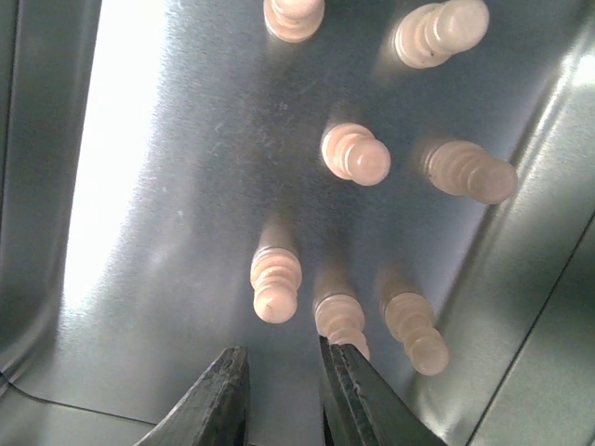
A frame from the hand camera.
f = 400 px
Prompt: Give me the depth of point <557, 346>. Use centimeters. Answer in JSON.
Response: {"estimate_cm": 14.7}

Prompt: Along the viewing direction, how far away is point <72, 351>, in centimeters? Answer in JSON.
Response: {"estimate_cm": 13.7}

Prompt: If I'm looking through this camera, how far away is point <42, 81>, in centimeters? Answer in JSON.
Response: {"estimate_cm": 10.9}

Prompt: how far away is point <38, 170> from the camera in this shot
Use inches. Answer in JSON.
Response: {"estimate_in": 4.6}

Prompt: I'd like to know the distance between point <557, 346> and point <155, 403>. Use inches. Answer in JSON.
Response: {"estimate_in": 5.9}

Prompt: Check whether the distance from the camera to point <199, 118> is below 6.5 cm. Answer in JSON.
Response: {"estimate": false}

